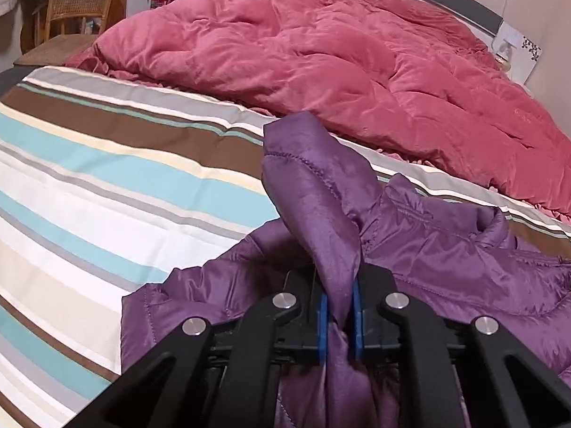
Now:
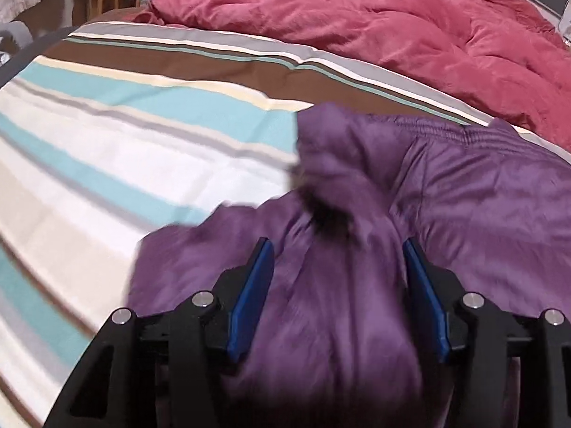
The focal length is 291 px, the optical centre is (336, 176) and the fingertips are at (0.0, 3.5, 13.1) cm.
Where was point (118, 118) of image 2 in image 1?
[82, 185]
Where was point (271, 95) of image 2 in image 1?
[204, 163]
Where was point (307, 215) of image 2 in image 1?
[242, 272]
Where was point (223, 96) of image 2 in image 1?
[165, 166]
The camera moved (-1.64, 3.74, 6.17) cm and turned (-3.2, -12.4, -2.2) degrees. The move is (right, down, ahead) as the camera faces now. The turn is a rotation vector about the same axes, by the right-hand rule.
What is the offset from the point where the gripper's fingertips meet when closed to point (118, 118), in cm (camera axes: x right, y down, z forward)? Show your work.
In image 1: (82, 185)
Lens distortion: too large to triangulate
Depth by eye ≈ 19.8 cm
Right of the camera ≈ -19.0 cm
Down from the camera ≈ -5.1 cm
From the fingertips = (right, down, depth) − fingertips = (-19.0, -5.1, 19.8) − (0.0, 3.5, 13.1) = (-19.0, -8.6, 6.7) cm
Would the fingertips close on that exact spot? no
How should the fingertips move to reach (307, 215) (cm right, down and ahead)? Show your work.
In image 1: (242, 272)
Lens distortion: too large to triangulate
Depth by eye ≈ 14.2 cm
Right of the camera = (x − centre x) × depth ÷ focal length = (307 − 336) × 14.2 ÷ 291 = -1.4 cm
Down from the camera = (y − centre y) × depth ÷ focal length = (215 − 176) × 14.2 ÷ 291 = 1.9 cm
From the fingertips = (right, down, depth) − fingertips = (-1.4, 1.9, 14.2) − (0.0, 3.5, 13.1) = (-1.4, -1.6, 1.1) cm
Would the fingertips close on that exact spot? no
